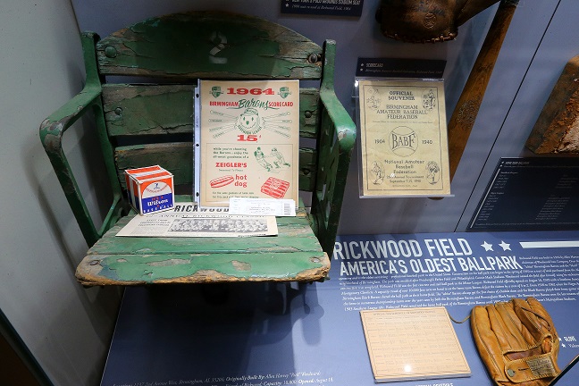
Between the yellowed paper document located at (403, 138) and the seat backrest located at (176, 79), the distance is 44.6 cm.
The z-distance from the camera to the yellowed paper document located at (403, 138) is 88.6 cm.
Along the camera's viewing axis, the small red and white box located at (150, 189) is 77.4 cm out.
The depth of the vintage photograph on paper located at (198, 224) is 75.6 cm.
The distance between the lens and the seat backrest located at (176, 79) is 80.6 cm.
